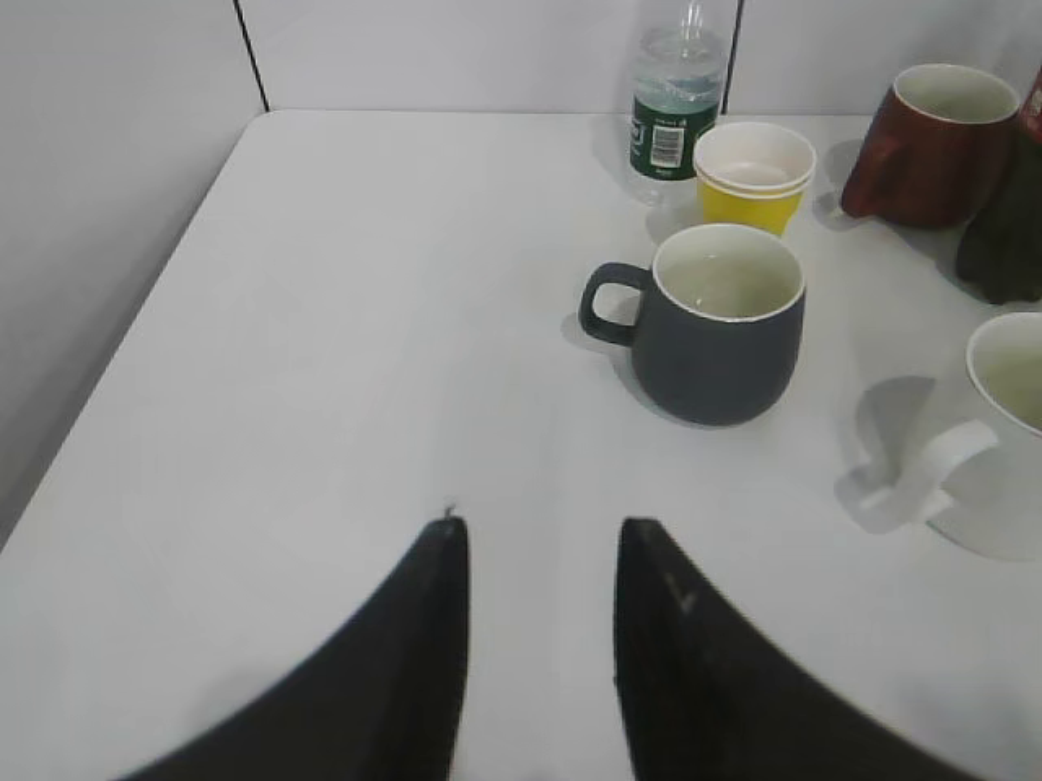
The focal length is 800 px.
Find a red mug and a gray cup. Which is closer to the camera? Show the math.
Red mug: pixel (936, 145), depth: about 51.3 cm
Gray cup: pixel (717, 326), depth: about 38.2 cm
Comparison: 38.2 < 51.3
Closer: gray cup
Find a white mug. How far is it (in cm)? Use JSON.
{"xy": [993, 430], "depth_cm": 34.9}
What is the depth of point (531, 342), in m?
0.491
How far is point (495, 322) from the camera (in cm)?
50.5
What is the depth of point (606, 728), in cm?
33.4
